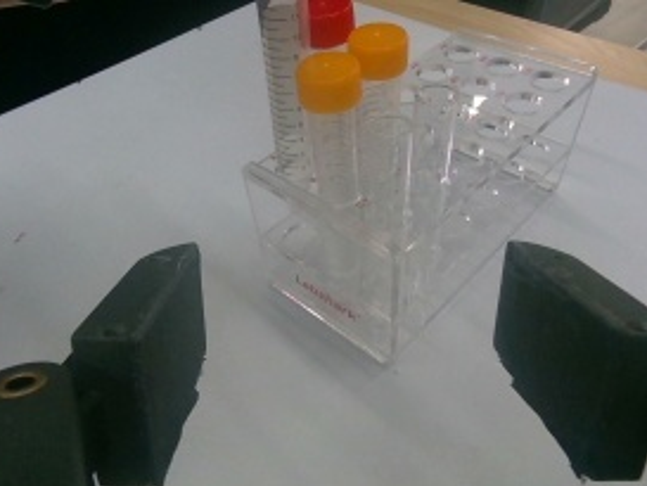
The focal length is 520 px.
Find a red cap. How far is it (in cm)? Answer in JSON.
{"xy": [328, 36], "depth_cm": 17.8}
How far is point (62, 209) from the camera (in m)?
0.320
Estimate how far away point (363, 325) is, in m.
0.220
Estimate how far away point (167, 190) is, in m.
0.324
